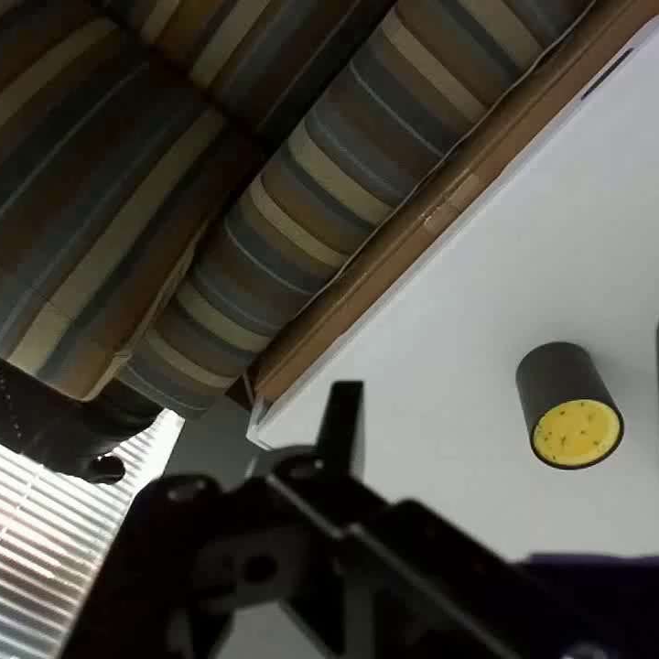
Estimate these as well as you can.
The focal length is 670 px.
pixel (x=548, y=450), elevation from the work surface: 0.099 m
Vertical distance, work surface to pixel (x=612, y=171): 0.000 m
